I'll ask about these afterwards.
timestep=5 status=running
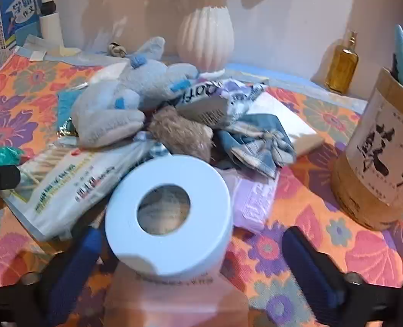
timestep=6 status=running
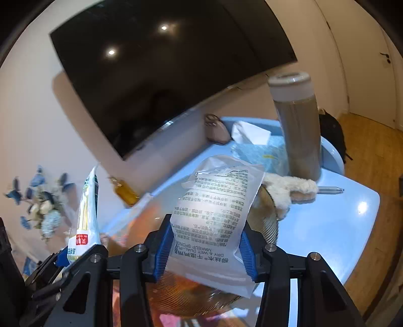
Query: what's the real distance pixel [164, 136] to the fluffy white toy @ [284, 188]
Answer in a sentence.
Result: Measured point to point, pixel [164, 136] and the fluffy white toy @ [284, 188] are 0.424 m apart.
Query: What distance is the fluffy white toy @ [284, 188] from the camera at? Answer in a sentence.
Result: From the lens, the fluffy white toy @ [284, 188] is about 0.237 m away.
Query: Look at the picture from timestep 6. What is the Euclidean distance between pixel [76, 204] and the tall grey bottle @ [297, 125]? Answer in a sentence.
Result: The direct distance between pixel [76, 204] and the tall grey bottle @ [297, 125] works out to 0.679 m.
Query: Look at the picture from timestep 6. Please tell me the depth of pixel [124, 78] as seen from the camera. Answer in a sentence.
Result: From where the picture was taken, pixel [124, 78] is about 0.306 m away.
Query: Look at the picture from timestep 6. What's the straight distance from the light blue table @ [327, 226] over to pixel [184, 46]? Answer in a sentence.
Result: A straight line from the light blue table @ [327, 226] to pixel [184, 46] would be 0.559 m long.
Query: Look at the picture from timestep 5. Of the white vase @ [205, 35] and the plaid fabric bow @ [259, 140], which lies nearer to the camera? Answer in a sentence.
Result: When the white vase @ [205, 35] and the plaid fabric bow @ [259, 140] are compared by distance to the camera, the closer is the plaid fabric bow.
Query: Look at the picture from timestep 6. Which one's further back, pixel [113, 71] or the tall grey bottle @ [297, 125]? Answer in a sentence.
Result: Given pixel [113, 71] and the tall grey bottle @ [297, 125], the farther one from the lens is pixel [113, 71].
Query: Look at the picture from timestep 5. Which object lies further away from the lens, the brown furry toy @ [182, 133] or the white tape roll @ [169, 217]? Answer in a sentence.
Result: Of the pair the brown furry toy @ [182, 133] and the white tape roll @ [169, 217], the one farther out is the brown furry toy.
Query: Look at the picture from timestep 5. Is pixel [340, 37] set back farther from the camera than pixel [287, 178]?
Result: yes
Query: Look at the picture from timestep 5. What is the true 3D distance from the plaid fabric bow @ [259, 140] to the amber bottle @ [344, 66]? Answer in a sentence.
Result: The plaid fabric bow @ [259, 140] and the amber bottle @ [344, 66] are 0.335 m apart.
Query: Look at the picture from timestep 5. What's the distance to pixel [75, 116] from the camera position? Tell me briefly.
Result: The z-distance from the camera to pixel [75, 116] is 0.190 m.
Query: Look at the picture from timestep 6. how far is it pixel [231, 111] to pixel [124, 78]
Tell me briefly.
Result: From pixel [231, 111] to pixel [124, 78] it is 0.446 m.
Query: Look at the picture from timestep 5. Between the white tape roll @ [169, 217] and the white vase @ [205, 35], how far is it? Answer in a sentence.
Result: From the white vase @ [205, 35] to the white tape roll @ [169, 217] it is 0.288 m.
